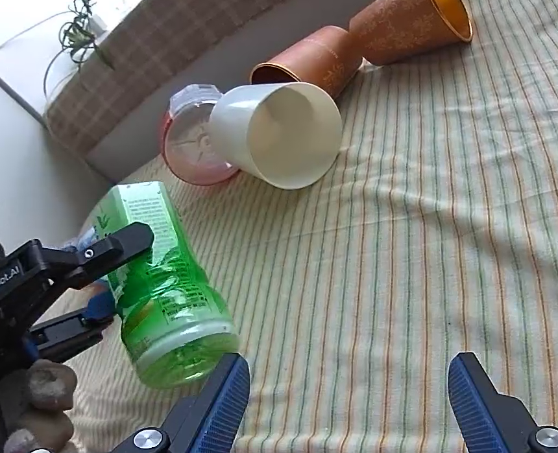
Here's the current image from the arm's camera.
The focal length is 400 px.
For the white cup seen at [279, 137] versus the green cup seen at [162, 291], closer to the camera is the green cup.
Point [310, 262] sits 23.9cm from the camera.
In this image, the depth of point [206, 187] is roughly 39.7cm.
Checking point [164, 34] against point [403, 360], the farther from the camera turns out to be point [164, 34].
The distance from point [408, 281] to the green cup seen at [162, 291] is 12.7cm.
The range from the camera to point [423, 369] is 15.4cm.
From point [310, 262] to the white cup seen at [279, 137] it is 9.2cm.
